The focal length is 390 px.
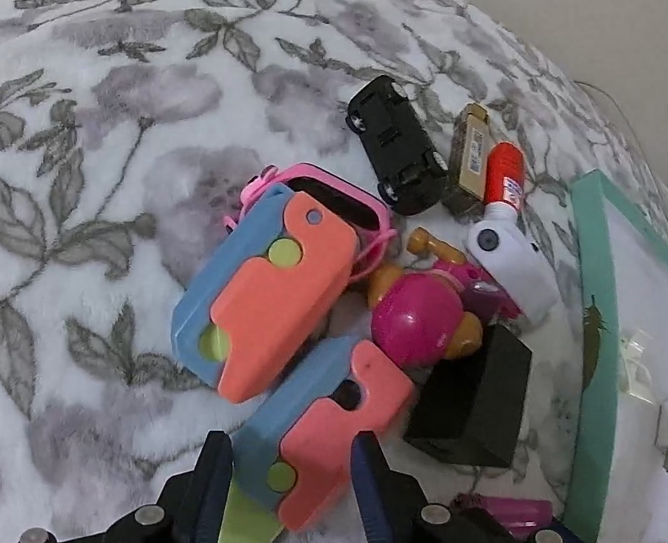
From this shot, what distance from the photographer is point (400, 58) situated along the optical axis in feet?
0.78

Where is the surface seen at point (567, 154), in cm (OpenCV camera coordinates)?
(20.2, -10.9, 28.5)

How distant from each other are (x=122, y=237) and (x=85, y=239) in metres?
0.01

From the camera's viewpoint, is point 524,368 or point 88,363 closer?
point 88,363

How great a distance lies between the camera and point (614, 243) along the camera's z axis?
0.27 m

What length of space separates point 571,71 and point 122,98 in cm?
51.0

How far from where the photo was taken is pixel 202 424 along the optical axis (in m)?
0.12

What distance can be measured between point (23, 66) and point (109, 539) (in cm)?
23.2

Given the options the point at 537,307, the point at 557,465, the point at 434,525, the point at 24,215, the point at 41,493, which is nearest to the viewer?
the point at 434,525

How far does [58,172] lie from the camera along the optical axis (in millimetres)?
134

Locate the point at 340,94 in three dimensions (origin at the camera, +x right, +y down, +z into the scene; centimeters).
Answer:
(0.6, -10.0, 20.3)

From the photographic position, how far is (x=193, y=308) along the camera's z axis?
0.12 meters

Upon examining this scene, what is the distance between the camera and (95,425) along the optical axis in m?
0.11

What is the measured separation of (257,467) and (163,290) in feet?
0.24

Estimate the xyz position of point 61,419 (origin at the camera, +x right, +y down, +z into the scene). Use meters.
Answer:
(-0.096, 0.049, 0.105)

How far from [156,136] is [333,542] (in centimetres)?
18.8

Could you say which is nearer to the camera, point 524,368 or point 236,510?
point 236,510

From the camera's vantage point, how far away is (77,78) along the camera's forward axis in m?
0.15

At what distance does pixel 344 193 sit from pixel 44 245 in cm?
12.3

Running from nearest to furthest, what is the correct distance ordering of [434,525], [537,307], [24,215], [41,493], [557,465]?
1. [434,525]
2. [41,493]
3. [24,215]
4. [537,307]
5. [557,465]

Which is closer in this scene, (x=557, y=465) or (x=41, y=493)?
(x=41, y=493)

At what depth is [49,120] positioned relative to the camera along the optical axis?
0.14 metres

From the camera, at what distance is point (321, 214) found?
0.12 meters
